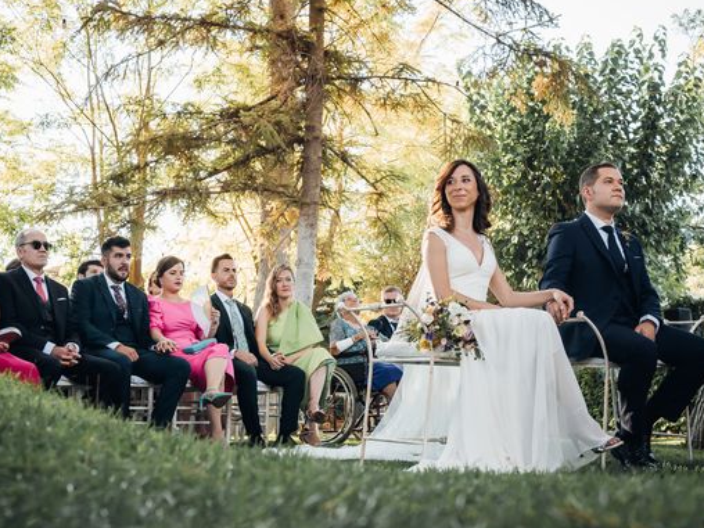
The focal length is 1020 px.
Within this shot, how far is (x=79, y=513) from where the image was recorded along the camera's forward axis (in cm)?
282

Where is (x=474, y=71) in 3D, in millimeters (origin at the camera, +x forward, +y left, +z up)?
(12564, -1504, 2364)

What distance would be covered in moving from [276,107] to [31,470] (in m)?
9.05

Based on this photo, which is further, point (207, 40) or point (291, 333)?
point (207, 40)

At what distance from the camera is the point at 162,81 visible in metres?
22.1

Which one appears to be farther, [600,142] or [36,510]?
[600,142]

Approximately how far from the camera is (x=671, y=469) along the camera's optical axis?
6143mm

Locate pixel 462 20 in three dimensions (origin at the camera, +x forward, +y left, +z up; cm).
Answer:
(1216, -131, 290)

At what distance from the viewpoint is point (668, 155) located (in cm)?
1591

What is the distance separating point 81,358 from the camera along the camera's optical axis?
7.71 metres

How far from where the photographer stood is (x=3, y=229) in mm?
21776

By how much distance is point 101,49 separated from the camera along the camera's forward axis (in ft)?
70.3

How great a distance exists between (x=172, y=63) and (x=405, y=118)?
993 centimetres

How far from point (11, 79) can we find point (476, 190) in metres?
16.2

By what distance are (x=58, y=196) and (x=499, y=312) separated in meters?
7.65

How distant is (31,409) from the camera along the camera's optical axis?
14.2 ft

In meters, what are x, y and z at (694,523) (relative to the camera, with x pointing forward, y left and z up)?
(2.66, -0.89, -0.67)

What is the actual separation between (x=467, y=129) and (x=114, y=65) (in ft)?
14.2

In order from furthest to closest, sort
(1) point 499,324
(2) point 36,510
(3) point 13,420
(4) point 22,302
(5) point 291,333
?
(5) point 291,333, (4) point 22,302, (1) point 499,324, (3) point 13,420, (2) point 36,510

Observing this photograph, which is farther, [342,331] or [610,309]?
[342,331]

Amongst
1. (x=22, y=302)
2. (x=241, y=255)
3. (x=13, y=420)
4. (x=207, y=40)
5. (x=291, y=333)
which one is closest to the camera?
(x=13, y=420)

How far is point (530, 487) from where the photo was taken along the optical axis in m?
3.59

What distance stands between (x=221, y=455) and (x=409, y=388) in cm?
413
